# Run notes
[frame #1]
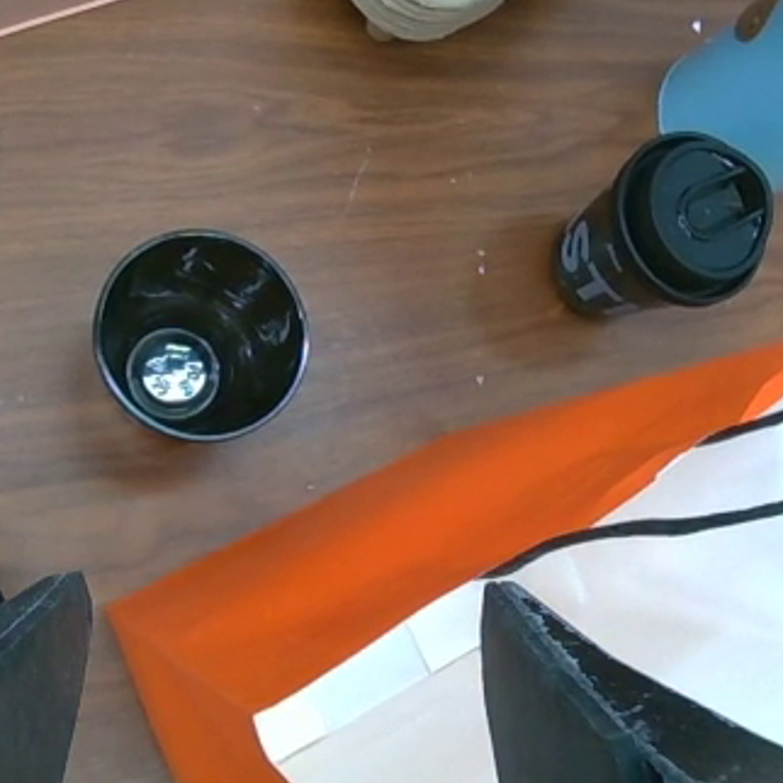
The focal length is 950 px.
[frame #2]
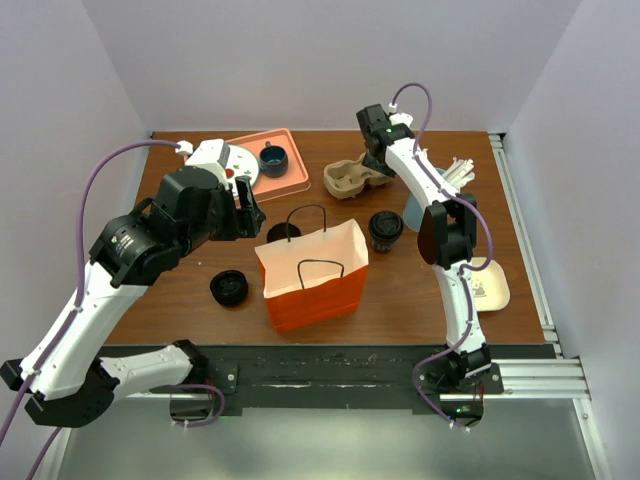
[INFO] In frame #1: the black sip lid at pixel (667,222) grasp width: 3.0in.
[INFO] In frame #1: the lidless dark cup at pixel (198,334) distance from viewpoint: 18.8in.
